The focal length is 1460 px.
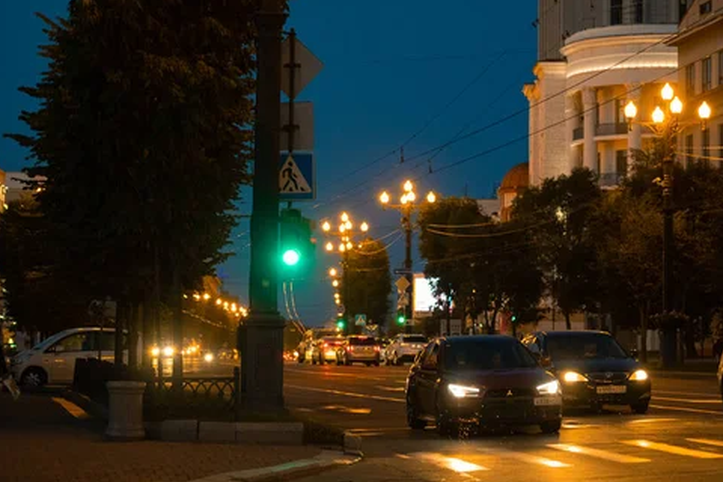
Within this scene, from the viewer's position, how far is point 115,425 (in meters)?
18.7

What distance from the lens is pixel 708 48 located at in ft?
233

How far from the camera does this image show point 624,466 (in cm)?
1556

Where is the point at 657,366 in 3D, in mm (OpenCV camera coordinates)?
(10873, 4620, 53769)

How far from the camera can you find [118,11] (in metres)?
27.1

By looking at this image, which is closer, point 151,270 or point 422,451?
point 422,451

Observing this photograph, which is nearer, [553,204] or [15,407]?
[15,407]

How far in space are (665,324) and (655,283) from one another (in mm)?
8680

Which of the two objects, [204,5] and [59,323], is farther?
[59,323]

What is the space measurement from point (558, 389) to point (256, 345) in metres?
4.71

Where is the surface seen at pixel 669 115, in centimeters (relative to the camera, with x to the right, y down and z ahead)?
(924, -377, 4386)

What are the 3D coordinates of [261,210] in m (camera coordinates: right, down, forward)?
(-1.33, -0.41, 19.39)

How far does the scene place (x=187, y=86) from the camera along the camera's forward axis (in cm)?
2755

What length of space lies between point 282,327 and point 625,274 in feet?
133

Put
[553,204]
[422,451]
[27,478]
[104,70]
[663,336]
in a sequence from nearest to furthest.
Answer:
[27,478] → [422,451] → [104,70] → [663,336] → [553,204]

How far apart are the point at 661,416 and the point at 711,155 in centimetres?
4767

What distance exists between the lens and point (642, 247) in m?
56.2

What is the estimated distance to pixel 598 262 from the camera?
62.8 meters

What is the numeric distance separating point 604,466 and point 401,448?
13.2 feet

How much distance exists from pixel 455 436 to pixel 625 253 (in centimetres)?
3666

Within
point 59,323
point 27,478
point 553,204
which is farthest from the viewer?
point 553,204

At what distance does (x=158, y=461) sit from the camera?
52.5 feet

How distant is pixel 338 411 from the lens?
28233 mm
